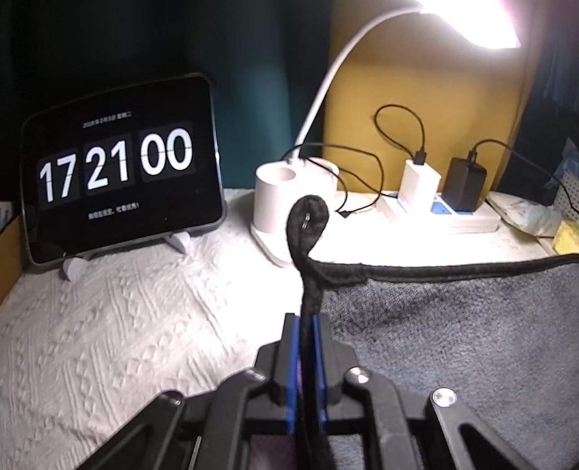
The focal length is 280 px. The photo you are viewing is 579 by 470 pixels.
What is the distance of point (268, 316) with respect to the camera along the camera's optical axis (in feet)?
0.708

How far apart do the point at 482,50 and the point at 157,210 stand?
436 millimetres

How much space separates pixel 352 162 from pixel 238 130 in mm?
157

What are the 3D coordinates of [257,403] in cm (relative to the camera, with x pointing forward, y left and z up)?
(6.7, 1.0, -4.8)

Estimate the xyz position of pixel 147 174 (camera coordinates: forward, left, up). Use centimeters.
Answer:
(26.7, 15.5, 6.8)

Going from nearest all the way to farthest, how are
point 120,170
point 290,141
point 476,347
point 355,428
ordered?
1. point 355,428
2. point 476,347
3. point 120,170
4. point 290,141

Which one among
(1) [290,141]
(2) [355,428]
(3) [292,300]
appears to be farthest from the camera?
(1) [290,141]

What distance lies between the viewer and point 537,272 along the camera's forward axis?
0.148 metres

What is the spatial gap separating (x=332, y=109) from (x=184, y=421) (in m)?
0.343

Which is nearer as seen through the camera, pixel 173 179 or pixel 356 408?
pixel 356 408

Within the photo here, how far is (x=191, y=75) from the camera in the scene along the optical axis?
0.269 metres

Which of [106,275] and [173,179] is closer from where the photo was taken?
[106,275]

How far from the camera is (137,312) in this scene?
20.8cm

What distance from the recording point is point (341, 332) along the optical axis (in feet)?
0.404

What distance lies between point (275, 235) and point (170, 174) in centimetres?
13.4

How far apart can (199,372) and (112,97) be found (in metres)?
0.302

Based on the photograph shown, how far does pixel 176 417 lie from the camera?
0.184ft

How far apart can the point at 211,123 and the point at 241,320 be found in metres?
0.215

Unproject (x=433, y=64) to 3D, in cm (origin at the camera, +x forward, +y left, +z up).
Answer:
(25.5, -17.1, 21.3)

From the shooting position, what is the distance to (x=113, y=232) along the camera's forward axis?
258 mm

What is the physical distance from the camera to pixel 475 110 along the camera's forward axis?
0.280 meters

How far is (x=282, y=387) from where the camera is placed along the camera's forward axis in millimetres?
69

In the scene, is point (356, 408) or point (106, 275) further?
point (106, 275)
